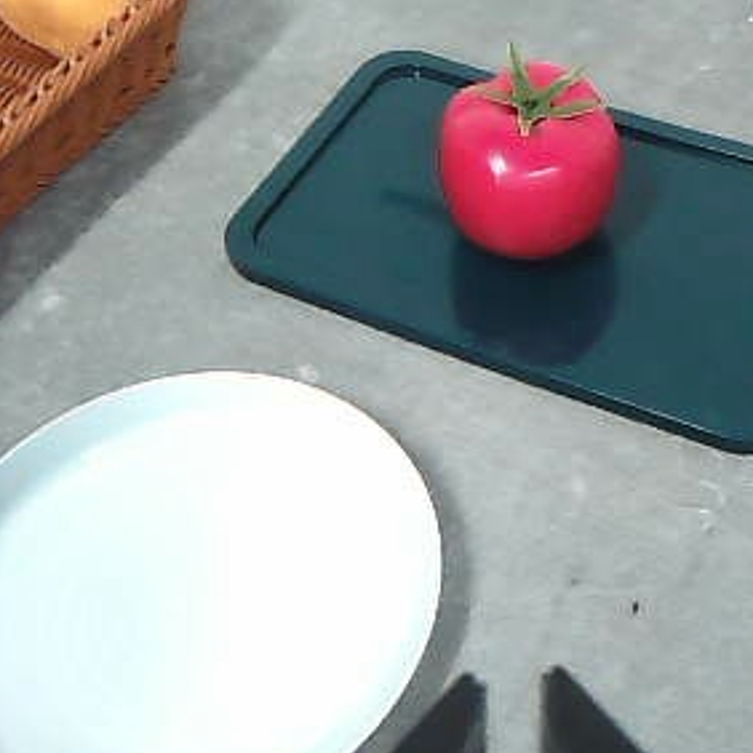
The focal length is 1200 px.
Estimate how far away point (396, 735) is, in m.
0.404
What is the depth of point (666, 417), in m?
0.465
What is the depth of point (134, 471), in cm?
46.5
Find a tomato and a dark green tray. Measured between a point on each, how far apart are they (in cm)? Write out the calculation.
Tomato: at (530, 153), depth ≈ 47.1 cm
Dark green tray: at (695, 321), depth ≈ 49.8 cm
Offset in the image plane ≈ 9.4 cm
Depth offset = 49.8 − 47.1 = 2.7 cm
Total distance = √(offset in the image plane² + depth offset²) = √(9.4² + 2.7²) = 9.8 cm
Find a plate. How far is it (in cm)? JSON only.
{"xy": [174, 607], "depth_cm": 43.1}
